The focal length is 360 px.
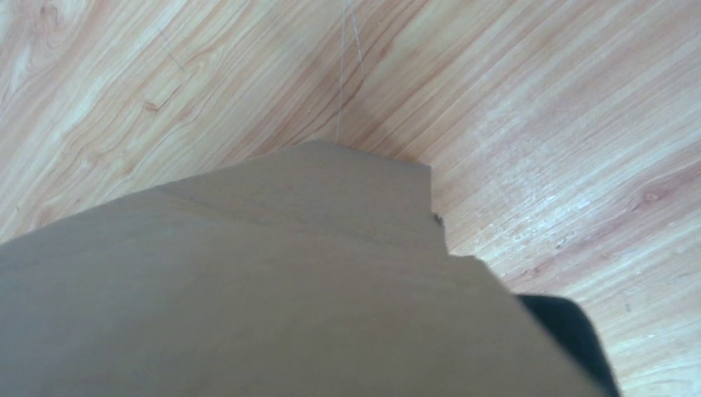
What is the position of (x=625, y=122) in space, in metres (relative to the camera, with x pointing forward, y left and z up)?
(0.142, -0.112, 0.030)

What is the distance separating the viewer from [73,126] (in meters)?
0.205

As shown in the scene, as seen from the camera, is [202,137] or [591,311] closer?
[591,311]

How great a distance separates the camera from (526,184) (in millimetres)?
156

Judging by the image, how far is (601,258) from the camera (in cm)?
15.5

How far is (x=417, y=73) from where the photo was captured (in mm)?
156

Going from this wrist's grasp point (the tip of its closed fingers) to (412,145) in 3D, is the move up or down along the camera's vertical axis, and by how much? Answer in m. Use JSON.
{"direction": "up", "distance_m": 0.041}

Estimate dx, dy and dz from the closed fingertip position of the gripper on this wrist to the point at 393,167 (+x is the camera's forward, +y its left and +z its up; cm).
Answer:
(1.3, -2.7, 3.1)

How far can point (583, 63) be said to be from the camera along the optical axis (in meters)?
0.141

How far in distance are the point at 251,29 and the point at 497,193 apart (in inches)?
5.44

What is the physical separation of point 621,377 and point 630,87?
131 mm

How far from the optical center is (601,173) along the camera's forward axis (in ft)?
0.484

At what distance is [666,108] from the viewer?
13.7 cm

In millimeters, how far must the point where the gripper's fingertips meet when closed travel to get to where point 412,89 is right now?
75

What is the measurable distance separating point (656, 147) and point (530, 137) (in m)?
0.047

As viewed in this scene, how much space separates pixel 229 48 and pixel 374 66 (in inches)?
2.86

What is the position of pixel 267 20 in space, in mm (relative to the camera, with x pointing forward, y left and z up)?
(166, 37, 83)

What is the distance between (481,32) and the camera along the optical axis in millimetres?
147

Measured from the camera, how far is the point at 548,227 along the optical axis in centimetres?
15.7

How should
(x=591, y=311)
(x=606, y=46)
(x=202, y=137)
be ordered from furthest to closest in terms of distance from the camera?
1. (x=202, y=137)
2. (x=591, y=311)
3. (x=606, y=46)

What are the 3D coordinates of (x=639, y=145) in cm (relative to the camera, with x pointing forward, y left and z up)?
(14.2, -11.9, 2.1)

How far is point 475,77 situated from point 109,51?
0.189m

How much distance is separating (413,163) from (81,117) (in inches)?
7.50

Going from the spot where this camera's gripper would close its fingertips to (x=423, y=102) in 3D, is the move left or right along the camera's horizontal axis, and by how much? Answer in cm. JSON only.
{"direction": "right", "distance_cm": 4.0}

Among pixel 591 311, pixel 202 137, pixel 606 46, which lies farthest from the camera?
pixel 202 137

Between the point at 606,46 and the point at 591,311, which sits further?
the point at 591,311
